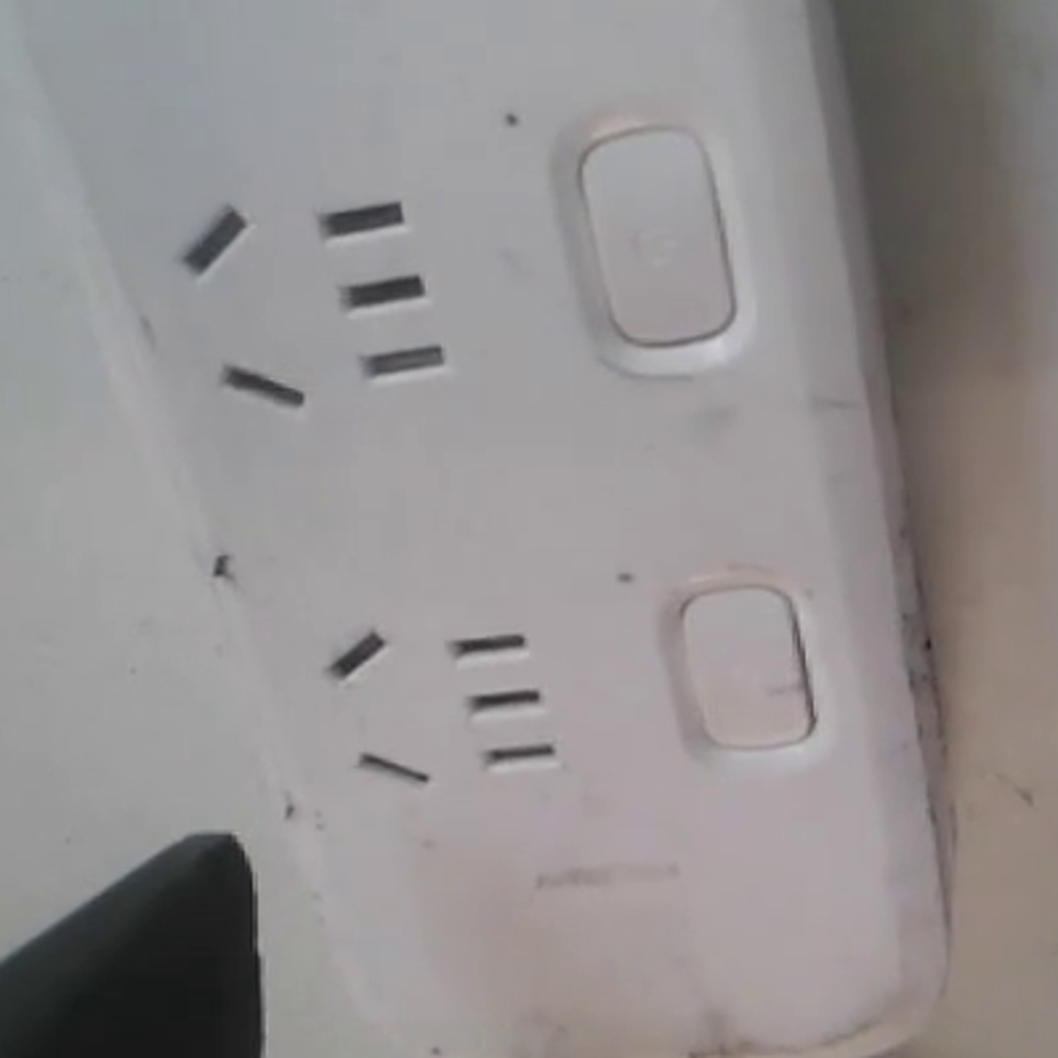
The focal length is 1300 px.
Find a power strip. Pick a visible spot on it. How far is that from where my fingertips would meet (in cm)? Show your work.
Where the fingertips would meet: pixel (712, 927), depth ≈ 12.0 cm
Power strip: pixel (495, 280), depth ≈ 11.5 cm
Forward = object depth − fingertip depth = 11.5 − 12.0 = -0.5 cm
Right of the fingertips ≈ -1.9 cm
Down from the fingertips ≈ -5.8 cm
Total distance = √(forward² + right² + down²) = √((-0.5)² + (-1.9)² + (-5.8)²) = 6.1 cm
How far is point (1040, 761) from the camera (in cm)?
16.0
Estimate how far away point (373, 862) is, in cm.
14.3
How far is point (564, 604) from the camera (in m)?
0.13
